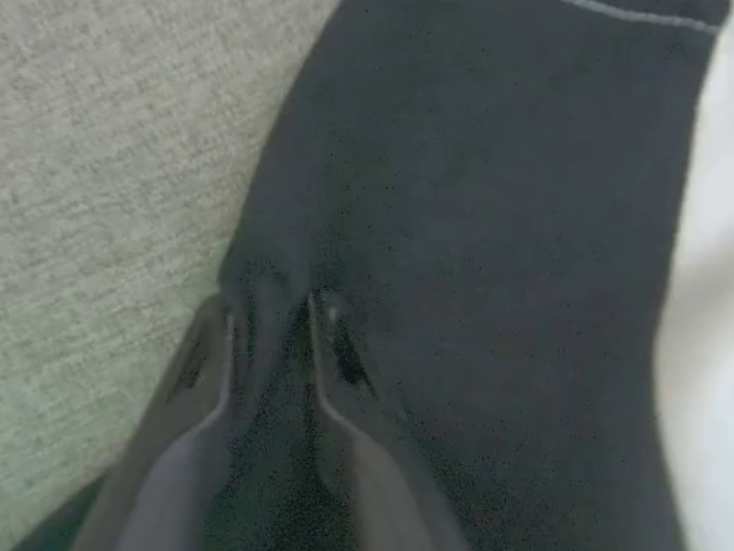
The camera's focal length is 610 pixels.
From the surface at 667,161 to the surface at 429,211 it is four centimetres.
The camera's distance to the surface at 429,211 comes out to ten centimetres.
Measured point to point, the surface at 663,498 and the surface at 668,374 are two centimetres apart.
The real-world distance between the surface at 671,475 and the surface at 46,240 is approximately eleven centimetres.
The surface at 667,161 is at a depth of eleven centimetres.
